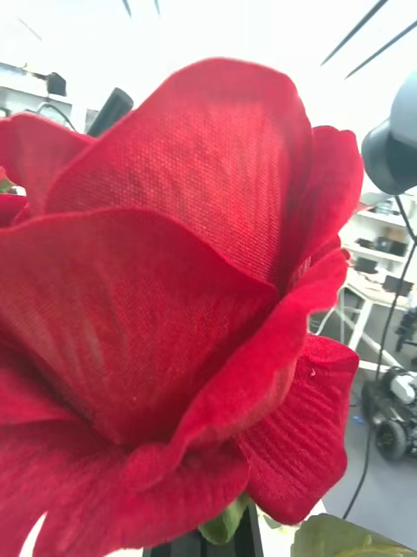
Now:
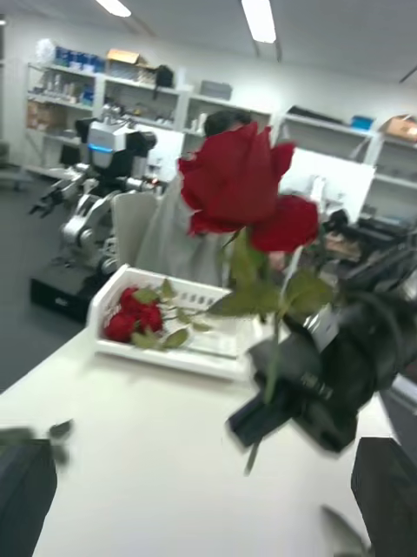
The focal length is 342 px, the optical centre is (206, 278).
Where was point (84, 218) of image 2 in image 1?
out of view
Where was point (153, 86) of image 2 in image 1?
[44, 93]
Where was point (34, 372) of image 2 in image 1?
out of view
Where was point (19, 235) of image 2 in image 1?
out of view
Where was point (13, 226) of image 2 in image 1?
out of view
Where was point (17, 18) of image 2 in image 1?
out of view
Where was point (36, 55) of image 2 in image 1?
out of view
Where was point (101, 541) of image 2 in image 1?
out of view
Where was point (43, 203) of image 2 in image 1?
out of view
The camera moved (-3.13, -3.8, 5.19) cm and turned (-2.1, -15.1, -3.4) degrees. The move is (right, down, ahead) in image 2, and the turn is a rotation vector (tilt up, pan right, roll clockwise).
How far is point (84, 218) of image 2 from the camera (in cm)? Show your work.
Match in image 1: out of view, so can't triangulate
Depth: about 208.7 cm
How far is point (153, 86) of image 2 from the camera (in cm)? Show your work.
Match in image 1: (44, 93)
Lens distortion: small
Corrected for the turn = (44, 93) rotated by (2.1, 15.1, 3.4) degrees = (153, 86)
Disparity in x = 153 - 153 = 0 px, too small to triangulate
Depth: about 554.1 cm
